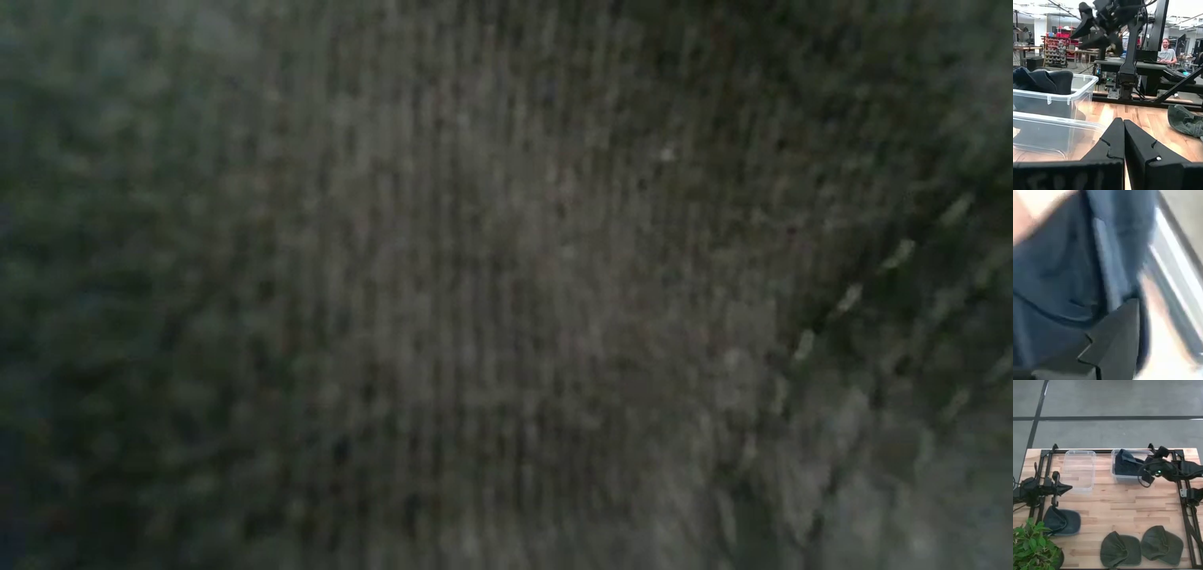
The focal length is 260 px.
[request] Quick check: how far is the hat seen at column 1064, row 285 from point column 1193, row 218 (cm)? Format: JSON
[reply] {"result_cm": 177.7}
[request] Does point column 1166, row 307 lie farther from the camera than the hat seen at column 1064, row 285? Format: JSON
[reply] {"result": true}
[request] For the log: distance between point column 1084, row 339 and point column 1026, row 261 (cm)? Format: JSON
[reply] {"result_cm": 25.1}
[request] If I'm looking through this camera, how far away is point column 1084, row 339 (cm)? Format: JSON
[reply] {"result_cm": 7.3}
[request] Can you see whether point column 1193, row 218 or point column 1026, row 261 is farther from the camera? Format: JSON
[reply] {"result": "point column 1193, row 218"}
